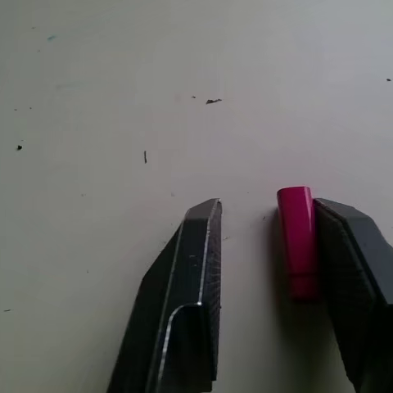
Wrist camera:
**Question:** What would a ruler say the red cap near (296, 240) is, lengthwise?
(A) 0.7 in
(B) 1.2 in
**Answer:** (B)

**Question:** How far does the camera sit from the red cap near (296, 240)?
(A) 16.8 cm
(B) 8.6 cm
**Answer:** (B)

